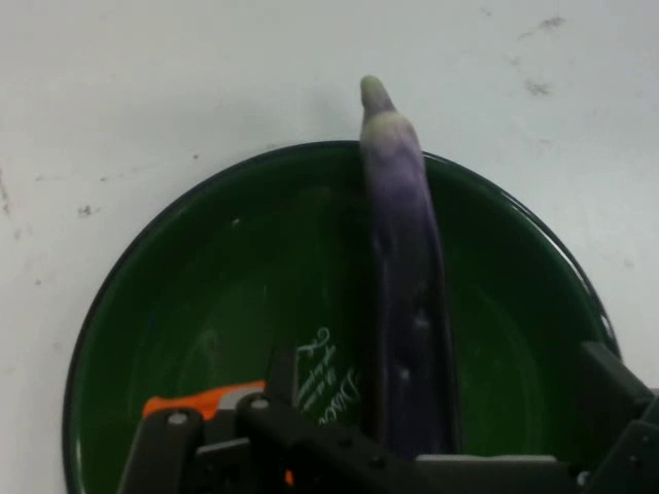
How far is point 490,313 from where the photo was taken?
0.28m

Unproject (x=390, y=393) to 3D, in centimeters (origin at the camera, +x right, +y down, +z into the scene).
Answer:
(2.2, 5.4, 23.0)

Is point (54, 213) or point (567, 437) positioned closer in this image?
point (567, 437)

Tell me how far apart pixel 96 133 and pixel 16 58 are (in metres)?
0.07

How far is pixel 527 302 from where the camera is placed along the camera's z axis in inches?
10.73

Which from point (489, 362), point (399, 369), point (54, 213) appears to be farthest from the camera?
point (54, 213)

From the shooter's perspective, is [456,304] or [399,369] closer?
[399,369]

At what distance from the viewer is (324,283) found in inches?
11.41

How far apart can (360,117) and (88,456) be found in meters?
0.20

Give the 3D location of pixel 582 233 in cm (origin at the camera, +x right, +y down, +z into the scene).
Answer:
(11.7, -0.6, 29.1)

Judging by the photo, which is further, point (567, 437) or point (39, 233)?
point (39, 233)

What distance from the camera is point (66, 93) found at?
0.34 m

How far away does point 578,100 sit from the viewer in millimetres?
312

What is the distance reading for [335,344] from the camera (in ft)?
0.92

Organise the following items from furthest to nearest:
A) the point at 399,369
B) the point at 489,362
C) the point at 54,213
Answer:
1. the point at 54,213
2. the point at 489,362
3. the point at 399,369

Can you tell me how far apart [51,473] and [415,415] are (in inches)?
6.66

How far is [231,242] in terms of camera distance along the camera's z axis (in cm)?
29.2

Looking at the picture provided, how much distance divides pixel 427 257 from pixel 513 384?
7.6 cm

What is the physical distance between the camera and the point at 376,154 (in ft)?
0.81

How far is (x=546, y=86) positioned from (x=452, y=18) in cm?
6.3

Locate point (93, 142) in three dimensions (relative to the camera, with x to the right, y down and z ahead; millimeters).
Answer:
(-125, -55, 331)

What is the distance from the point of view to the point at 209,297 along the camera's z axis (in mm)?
290

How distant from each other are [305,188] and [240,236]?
0.04 metres
